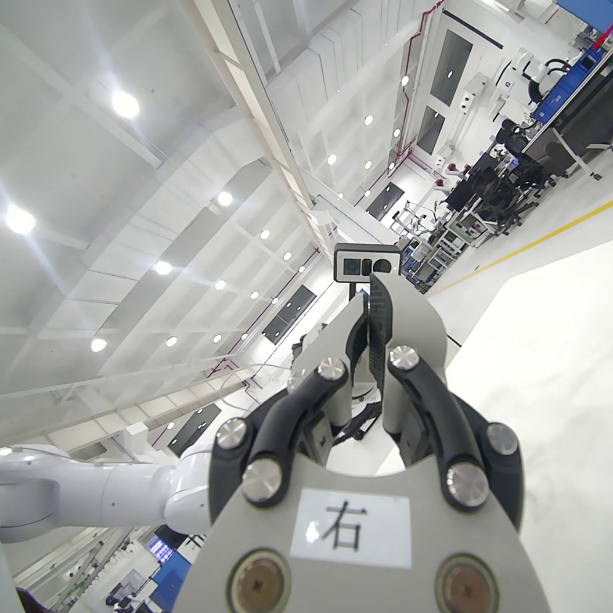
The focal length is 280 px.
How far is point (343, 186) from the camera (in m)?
6.55
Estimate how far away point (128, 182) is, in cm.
305.5
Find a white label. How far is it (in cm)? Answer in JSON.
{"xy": [336, 526], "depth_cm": 5.2}
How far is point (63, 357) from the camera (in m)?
3.60
